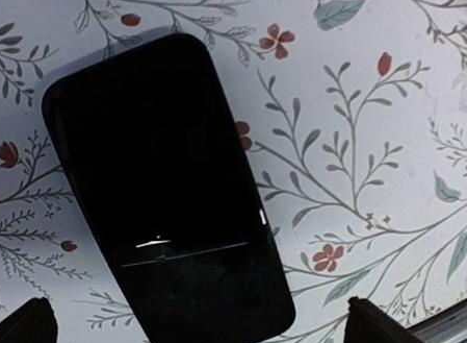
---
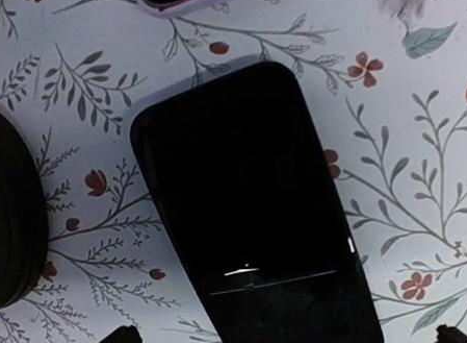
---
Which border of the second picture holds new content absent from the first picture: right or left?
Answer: left
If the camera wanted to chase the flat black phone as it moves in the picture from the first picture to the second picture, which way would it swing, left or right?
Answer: right
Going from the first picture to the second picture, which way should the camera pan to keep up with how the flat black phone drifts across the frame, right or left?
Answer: right
